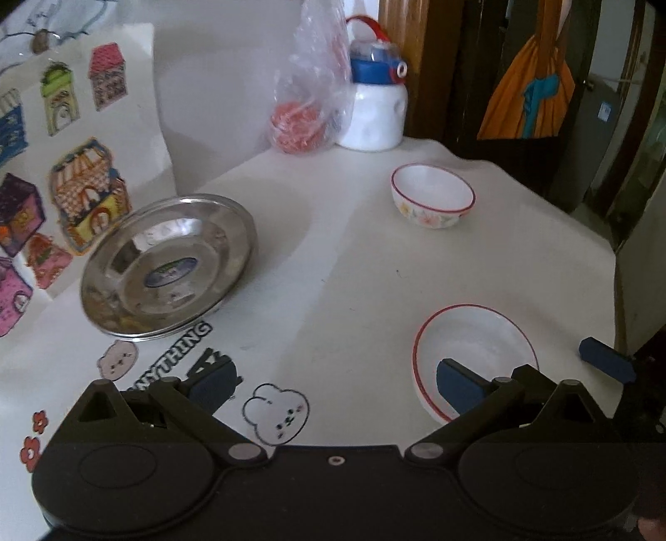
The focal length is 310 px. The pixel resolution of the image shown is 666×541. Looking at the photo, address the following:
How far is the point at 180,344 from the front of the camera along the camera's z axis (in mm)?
208

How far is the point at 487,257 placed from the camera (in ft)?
0.91

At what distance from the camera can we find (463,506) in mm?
42

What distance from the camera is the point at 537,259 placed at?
28.2 cm

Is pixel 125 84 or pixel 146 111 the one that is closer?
pixel 125 84

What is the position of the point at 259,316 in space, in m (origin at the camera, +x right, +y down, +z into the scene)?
(-0.056, 0.021, 0.229)

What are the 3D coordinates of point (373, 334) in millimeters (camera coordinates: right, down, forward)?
(28, 33, 222)

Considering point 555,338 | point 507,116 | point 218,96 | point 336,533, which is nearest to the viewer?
point 336,533

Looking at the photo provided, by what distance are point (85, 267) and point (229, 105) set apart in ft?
0.81

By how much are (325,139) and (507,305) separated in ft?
0.98

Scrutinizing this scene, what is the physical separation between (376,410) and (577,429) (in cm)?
14.3

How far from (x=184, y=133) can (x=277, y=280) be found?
0.21m

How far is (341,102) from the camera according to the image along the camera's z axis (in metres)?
0.34

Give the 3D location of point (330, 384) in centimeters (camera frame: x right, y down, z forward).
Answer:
(-0.3, 6.3, 19.7)

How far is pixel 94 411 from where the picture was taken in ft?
0.22

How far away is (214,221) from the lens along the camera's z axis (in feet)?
0.86

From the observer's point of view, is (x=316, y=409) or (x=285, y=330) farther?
(x=285, y=330)

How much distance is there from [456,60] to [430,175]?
404 millimetres

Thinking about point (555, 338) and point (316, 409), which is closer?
point (316, 409)

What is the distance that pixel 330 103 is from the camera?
0.33m

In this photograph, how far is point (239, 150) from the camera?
365mm

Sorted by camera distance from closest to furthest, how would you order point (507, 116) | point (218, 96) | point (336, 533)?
point (336, 533)
point (218, 96)
point (507, 116)

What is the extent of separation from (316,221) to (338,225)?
0.02m
